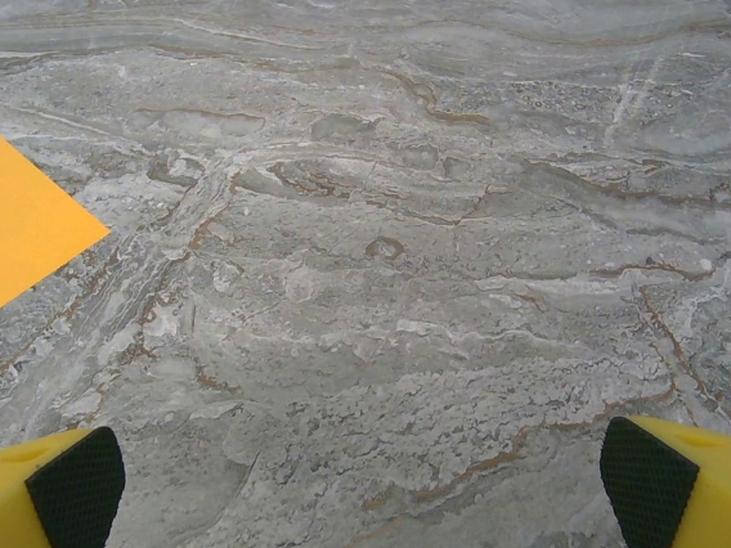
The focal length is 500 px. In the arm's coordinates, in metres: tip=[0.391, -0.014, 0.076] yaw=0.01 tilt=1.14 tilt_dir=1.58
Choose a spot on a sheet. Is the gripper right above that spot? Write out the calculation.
Sheet: pixel (0, 218)
Where the gripper would land: (363, 523)
Gap right in the image: about -0.152 m
Gap up in the image: about 0.118 m
Image right, in the arm's axes = (cos(yaw), sin(yaw)) = (cos(0.01), sin(0.01)) = (1.000, 0.010)
Image up, in the arm's axes = (-sin(yaw), cos(yaw)) = (-0.010, 1.000)
Move = gap right * image right + gap up * image up = -0.152 * (1.000, 0.010) + 0.118 * (-0.010, 1.000) = (-0.153, 0.116) m
New position = tip + move = (0.391, -0.014) + (-0.153, 0.116) = (0.238, 0.102) m
Length of the move = sqrt((-0.153)^2 + 0.116^2) = 0.192 m
Lined up (within 0.02 m)? 0.192 >= 0.02, so no
